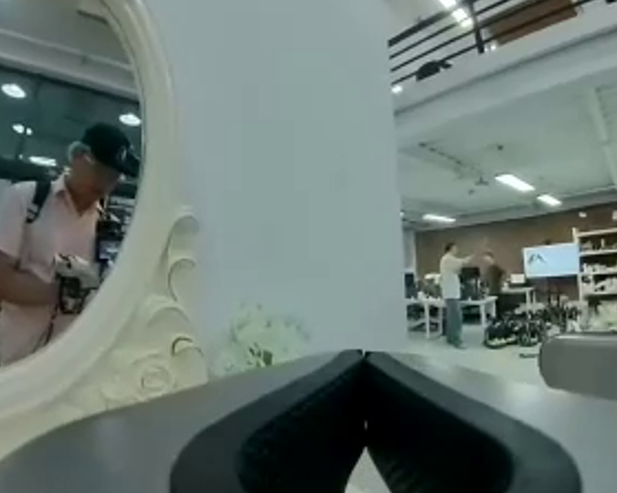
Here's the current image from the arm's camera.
What's the distance from my viewpoint to the spot at (598, 142)? Use feet. Roughly is fine. Return JSON. -> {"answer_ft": 10}
What's the distance from my viewpoint to the spot at (494, 259)? Use feet. Roughly is fine. Return JSON. -> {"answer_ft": 17}
What's the distance from my viewpoint to the spot at (284, 27)? Use feet. Roughly is fine. Return JSON. -> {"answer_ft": 2}
What's the distance from my viewpoint to the spot at (509, 111)? Use feet. Roughly is fine. Return JSON. -> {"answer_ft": 8}
